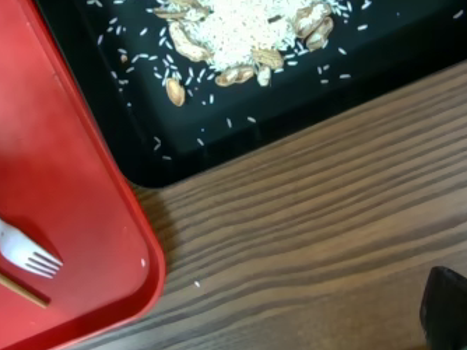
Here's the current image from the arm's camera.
Input: What's the straight-line gap from fingertip to the fork located at 30,256, in mm? Answer in JSON.
Output: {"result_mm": 298}
